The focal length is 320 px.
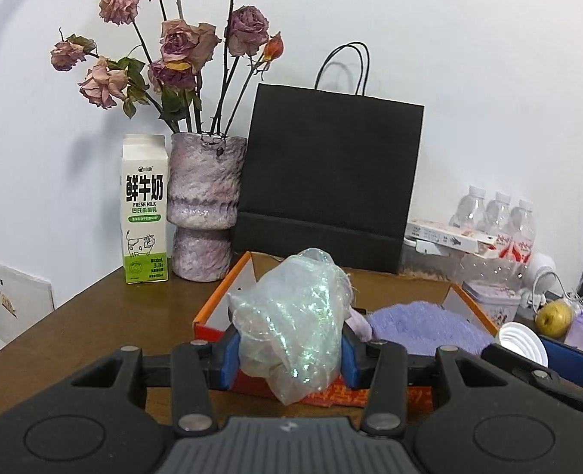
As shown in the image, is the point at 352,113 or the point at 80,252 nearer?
the point at 352,113

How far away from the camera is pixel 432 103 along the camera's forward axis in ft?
1.670

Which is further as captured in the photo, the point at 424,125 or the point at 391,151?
the point at 424,125

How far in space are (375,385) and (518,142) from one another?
25.38 inches

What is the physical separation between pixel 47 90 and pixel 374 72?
76.0 centimetres

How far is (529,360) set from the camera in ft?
0.379

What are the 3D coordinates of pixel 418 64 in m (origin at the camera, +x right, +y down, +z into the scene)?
(0.231, -0.317, 0.494)

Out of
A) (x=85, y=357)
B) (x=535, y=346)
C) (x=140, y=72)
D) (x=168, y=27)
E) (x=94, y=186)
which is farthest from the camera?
(x=94, y=186)

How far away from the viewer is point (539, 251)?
54.2 centimetres

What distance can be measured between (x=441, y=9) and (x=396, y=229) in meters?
0.453

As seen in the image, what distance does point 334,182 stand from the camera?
17.96 inches

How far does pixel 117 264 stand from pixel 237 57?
1.685ft

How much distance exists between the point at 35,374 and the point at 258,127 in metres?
0.431

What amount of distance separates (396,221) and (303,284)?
353 millimetres

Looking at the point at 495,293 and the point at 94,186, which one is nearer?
the point at 495,293

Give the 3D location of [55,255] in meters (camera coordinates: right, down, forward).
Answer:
(-0.613, 0.041, 0.669)

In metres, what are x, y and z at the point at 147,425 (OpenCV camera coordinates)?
(-0.030, 0.038, 0.053)

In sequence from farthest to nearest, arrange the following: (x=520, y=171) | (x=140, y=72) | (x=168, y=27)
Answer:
(x=520, y=171), (x=140, y=72), (x=168, y=27)

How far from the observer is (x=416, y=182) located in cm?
54.8

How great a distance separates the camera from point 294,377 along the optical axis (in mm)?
114

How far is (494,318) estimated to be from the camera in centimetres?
44.4

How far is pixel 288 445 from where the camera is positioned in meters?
0.051

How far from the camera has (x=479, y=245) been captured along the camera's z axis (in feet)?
1.347
